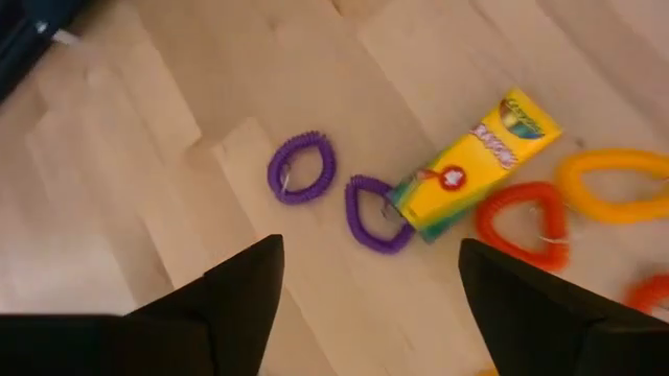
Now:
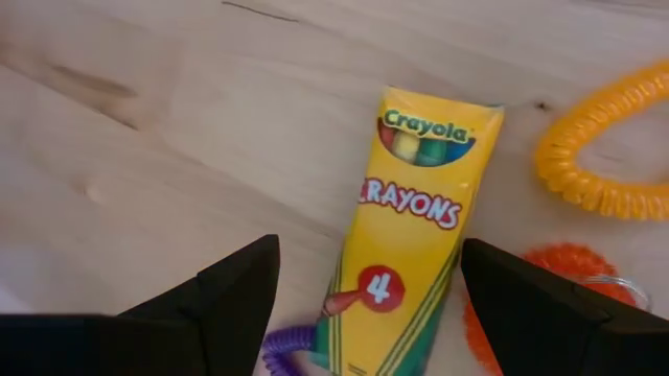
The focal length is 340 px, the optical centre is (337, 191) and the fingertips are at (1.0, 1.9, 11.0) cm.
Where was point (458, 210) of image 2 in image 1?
[515, 163]
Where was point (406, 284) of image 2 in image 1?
[467, 182]
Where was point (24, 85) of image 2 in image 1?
out of view
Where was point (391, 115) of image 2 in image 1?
[511, 101]
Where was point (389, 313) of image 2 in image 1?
[448, 192]
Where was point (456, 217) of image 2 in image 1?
[511, 165]
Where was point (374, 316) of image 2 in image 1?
[440, 189]
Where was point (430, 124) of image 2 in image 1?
[527, 116]
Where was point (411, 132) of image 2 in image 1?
[516, 114]
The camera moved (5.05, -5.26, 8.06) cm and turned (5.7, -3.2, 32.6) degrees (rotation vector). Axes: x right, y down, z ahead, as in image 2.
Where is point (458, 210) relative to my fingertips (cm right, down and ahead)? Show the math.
Match in image 1: (515, 163)
Lens distortion: small
Corrected for the turn = (515, 163) rotated by (-5.7, 3.2, -32.6) degrees = (501, 97)
Shift in y = 97 − 210 = -113 px
Pixels from centre = 97 − 191 = -94 px
Depth = (focal length × move down − pixels from centre × move ahead) ÷ shift = (340 × (-5.26) − (-94) × 8.06) ÷ (-113) = (-1788.4 − (-757.64)) ÷ (-113) = -1030.76 ÷ (-113) = 9.1 cm
Right of the camera = (x − centre x) × depth ÷ focal length = (458 − 337) × 9.1 ÷ 340 = 3.2 cm
Down from the camera = (y − centre y) × depth ÷ focal length = (210 − 191) × 9.1 ÷ 340 = 0.5 cm
From the fingertips = (right, down, depth) − fingertips = (3.2, 0.5, 9.1) − (1.0, 1.9, 11.0) = (2.2, -1.4, -1.9) cm
Between the fingers? no
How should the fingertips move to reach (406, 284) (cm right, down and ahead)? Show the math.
Match in image 1: (467, 182)
Lens distortion: small
Corrected for the turn = (467, 182) rotated by (-5.7, 3.2, -32.6) degrees = (471, 139)
Shift in y = 139 − 284 = -145 px
Pixels from centre = 139 − 191 = -52 px
Depth = (focal length × move down − pixels from centre × move ahead) ÷ shift = (340 × (-5.26) − (-52) × 8.06) ÷ (-145) = (-1788.4 − (-419.12)) ÷ (-145) = -1369.28 ÷ (-145) = 9.4 cm
Right of the camera = (x − centre x) × depth ÷ focal length = (406 − 337) × 9.4 ÷ 340 = 1.9 cm
Down from the camera = (y − centre y) × depth ÷ focal length = (284 − 191) × 9.4 ÷ 340 = 2.6 cm
From the fingertips = (right, down, depth) − fingertips = (1.9, 2.6, 9.4) − (1.0, 1.9, 11.0) = (0.9, 0.7, -1.6) cm
Between the fingers? yes
